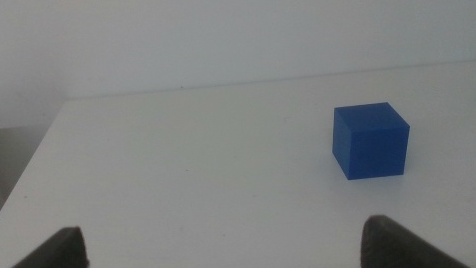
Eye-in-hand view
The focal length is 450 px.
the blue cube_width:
6.5 centimeters
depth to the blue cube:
38.3 centimeters
